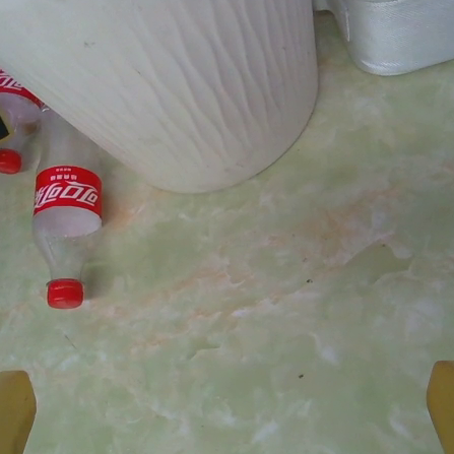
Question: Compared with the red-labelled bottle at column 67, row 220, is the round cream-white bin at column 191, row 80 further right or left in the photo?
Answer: Right.

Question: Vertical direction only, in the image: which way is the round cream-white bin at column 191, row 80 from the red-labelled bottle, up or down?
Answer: Up.

